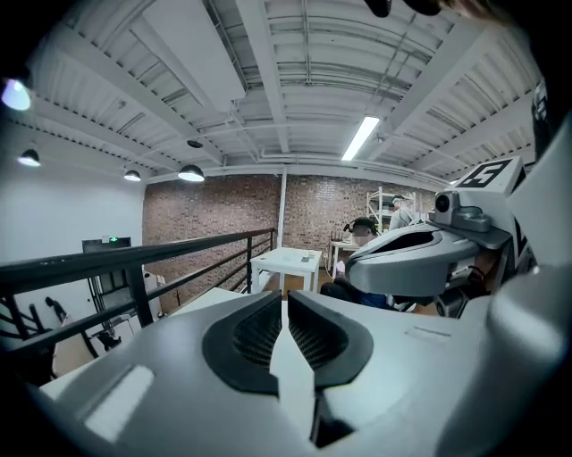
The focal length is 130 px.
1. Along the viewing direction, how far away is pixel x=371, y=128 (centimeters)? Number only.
136.8
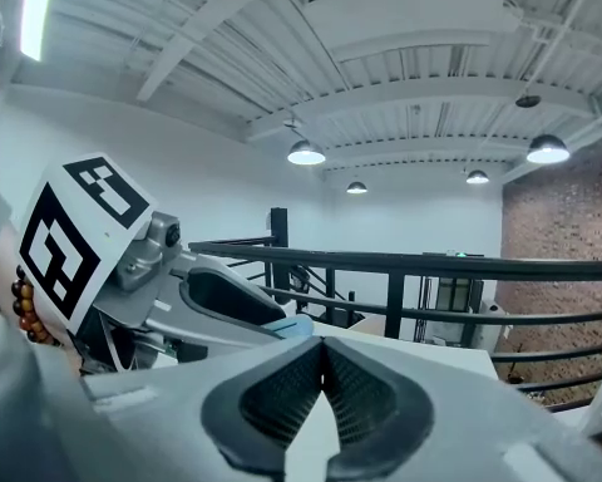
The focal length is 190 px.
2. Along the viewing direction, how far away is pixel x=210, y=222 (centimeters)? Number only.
316.3
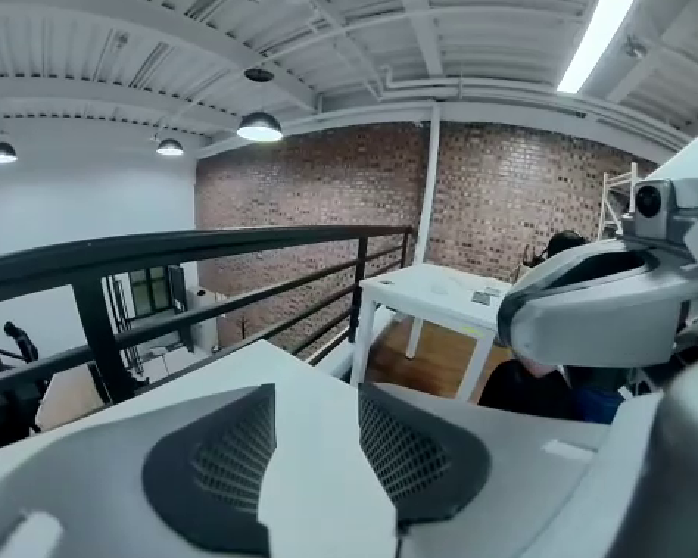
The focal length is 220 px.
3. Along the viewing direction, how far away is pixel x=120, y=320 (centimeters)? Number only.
376.3
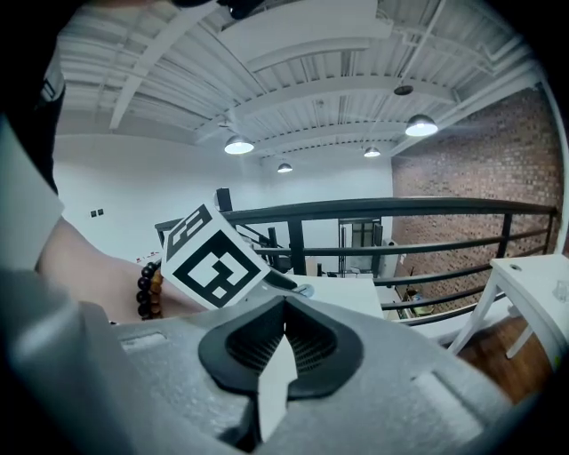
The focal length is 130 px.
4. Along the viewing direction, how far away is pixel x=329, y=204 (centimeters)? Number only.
53.3
